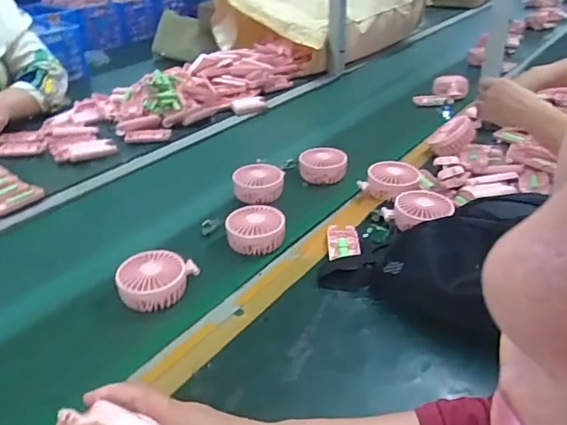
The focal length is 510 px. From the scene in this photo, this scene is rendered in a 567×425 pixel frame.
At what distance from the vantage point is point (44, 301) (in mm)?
707

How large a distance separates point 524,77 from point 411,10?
790 mm

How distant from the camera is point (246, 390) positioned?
0.555 meters

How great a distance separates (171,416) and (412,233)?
37.4 centimetres

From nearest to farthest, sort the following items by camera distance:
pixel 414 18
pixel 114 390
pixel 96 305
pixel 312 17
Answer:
pixel 114 390, pixel 96 305, pixel 312 17, pixel 414 18

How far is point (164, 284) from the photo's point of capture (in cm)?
65.9

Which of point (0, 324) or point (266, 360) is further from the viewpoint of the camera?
point (0, 324)

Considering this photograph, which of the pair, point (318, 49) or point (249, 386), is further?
point (318, 49)

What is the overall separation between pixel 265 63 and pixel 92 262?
32.35 inches

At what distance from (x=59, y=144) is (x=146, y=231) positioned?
372mm

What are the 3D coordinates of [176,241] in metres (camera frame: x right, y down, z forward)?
(-0.168, 0.046, 0.805)

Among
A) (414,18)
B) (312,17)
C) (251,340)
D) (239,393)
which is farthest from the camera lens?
(414,18)

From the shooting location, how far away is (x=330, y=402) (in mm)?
561

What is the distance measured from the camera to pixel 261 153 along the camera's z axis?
1094mm

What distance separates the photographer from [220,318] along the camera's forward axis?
0.632 metres

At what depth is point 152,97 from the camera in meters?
1.200

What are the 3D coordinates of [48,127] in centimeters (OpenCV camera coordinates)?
(-52.4, -18.9, 114.6)

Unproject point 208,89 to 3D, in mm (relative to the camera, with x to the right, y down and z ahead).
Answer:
(-181, -300, 1250)

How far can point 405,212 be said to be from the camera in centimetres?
76.8

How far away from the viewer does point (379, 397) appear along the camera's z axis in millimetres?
569

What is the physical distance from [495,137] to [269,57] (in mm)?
668

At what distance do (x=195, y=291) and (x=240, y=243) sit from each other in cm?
10.4

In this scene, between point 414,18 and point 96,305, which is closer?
point 96,305
